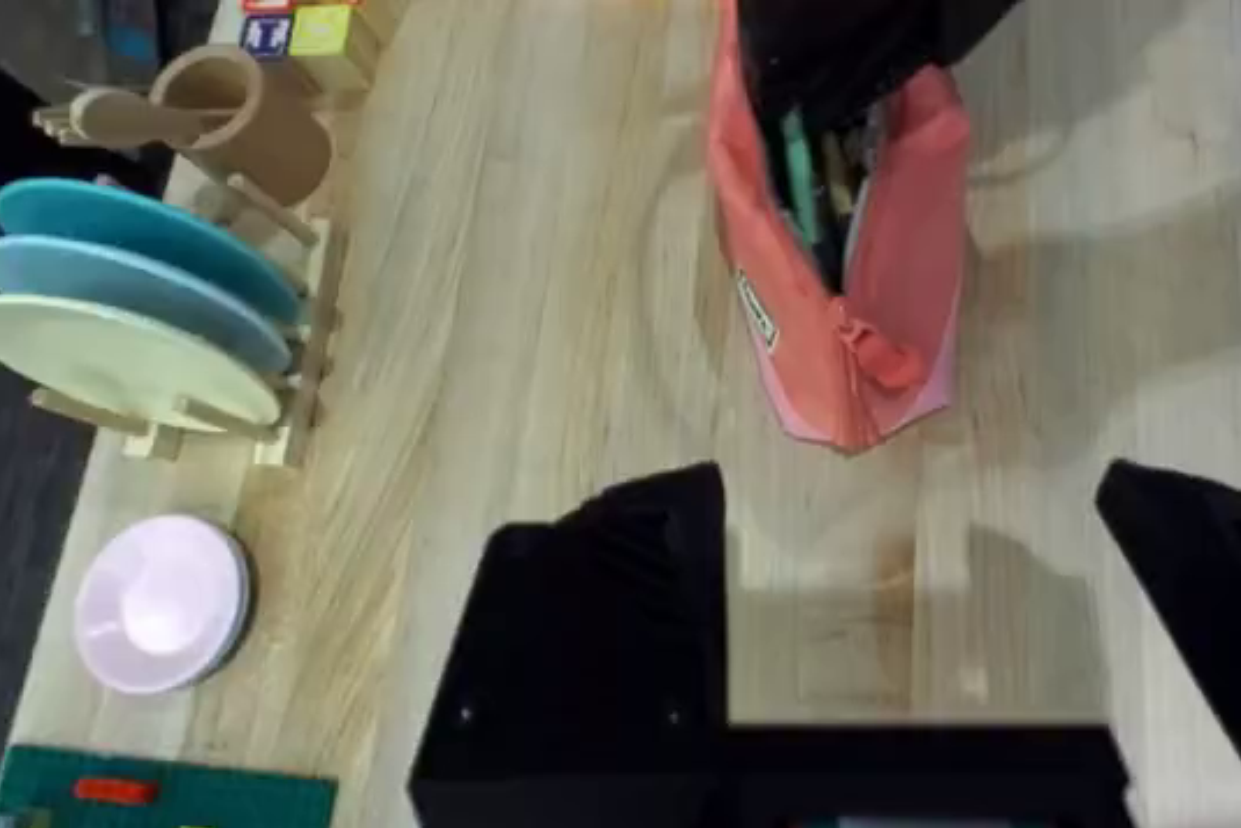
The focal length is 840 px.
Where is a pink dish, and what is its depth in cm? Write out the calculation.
Position in the image: (161, 608)
Opposite edges: (163, 516), (163, 692)
Size in pixels = 692 - 516 = 176 px
Physical size: about 7.9 cm
Depth = focal length * physical size / size in pixels = 840 * 7.9 / 176 = 37.7 cm
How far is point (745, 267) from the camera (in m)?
0.345
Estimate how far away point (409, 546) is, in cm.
39.1
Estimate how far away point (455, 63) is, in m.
0.458
